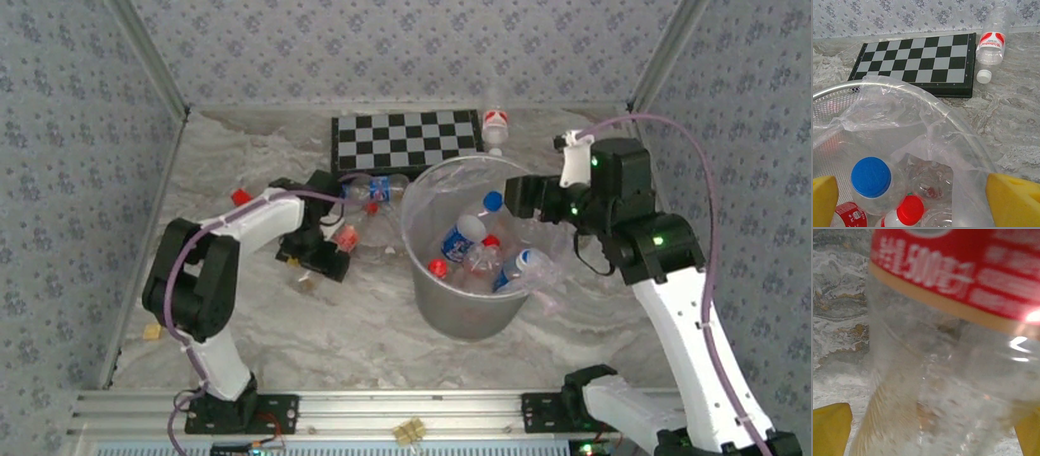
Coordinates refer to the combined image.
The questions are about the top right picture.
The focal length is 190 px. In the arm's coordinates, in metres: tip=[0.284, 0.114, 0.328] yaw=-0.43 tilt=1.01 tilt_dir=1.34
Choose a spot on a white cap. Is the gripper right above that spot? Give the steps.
White cap: at (984, 76)
Spot straight below the gripper: (960, 212)
Error right in the image ≈ 0.097 m
Error up in the image ≈ 0.268 m
Image right, in the arm's axes = (cos(yaw), sin(yaw)) = (cos(-0.43), sin(-0.43)) = (0.909, -0.417)
Image up, in the arm's axes = (-sin(yaw), cos(yaw)) = (0.417, 0.909)
Move = error right · image right + error up · image up = 0.097 · (0.909, -0.417) + 0.268 · (0.417, 0.909) = (0.200, 0.203) m
New position = tip + move = (0.284, 0.114) + (0.200, 0.203) = (0.484, 0.317) m
Distance to move = √(0.200² + 0.203²) = 0.285 m
Lined up (within 0.02 m)? 0.285 ≥ 0.02, so no
